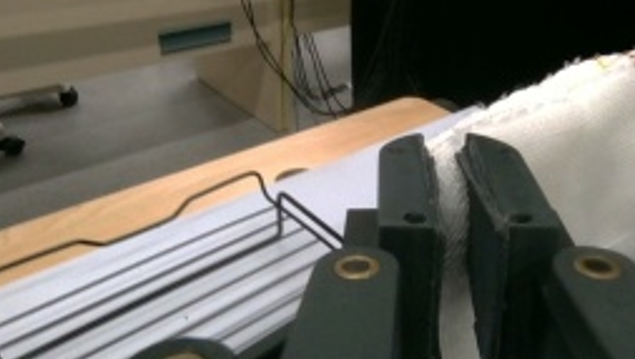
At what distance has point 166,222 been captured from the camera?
0.482m

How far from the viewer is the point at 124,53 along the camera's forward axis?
142.9 centimetres

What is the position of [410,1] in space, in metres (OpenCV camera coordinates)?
(0.257, -0.492, 1.455)

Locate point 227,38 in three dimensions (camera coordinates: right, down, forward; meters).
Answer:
(-0.252, -0.402, 1.573)

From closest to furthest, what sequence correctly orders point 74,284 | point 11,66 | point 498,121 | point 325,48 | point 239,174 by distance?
point 498,121, point 74,284, point 239,174, point 11,66, point 325,48

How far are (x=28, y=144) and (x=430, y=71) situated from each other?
1.229 metres

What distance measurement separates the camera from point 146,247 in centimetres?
43.6

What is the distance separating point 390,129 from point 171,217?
269 millimetres

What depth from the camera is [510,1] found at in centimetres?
139.3

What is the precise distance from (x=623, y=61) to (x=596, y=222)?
0.156 feet

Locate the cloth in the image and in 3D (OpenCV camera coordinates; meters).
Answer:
[596,151], at (0.073, -0.007, 0.133)

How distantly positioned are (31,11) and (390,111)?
98.1 cm

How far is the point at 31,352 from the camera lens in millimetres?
355

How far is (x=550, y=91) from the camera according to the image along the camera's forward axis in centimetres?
13.1

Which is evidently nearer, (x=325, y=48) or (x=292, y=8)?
(x=292, y=8)

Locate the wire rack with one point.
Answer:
[146, 274]

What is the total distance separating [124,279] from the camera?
406mm

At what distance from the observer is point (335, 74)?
1.943m
